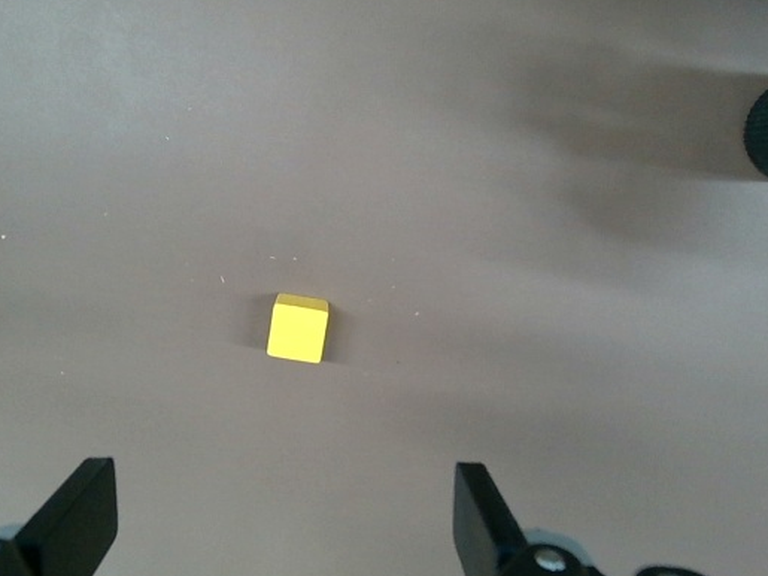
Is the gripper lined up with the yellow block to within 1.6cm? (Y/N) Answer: N.
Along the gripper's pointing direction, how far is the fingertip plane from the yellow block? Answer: Approximately 35.8cm.
